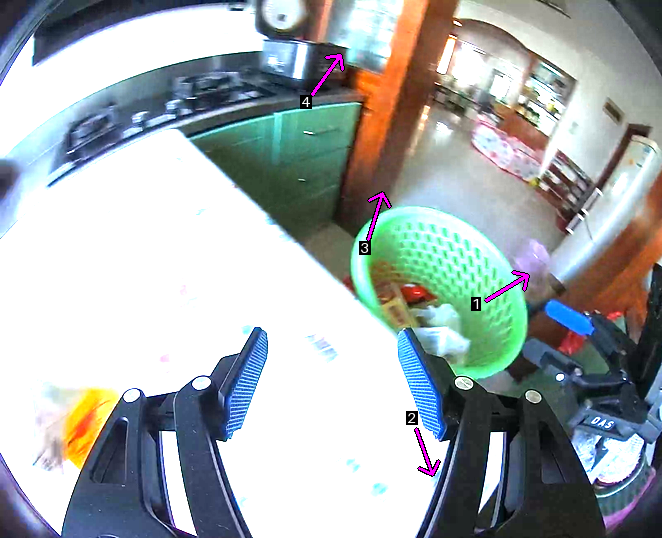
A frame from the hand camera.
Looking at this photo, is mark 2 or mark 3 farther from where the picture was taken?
Mark 3
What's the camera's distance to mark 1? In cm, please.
~141.7 cm
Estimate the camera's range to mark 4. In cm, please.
~67.5 cm
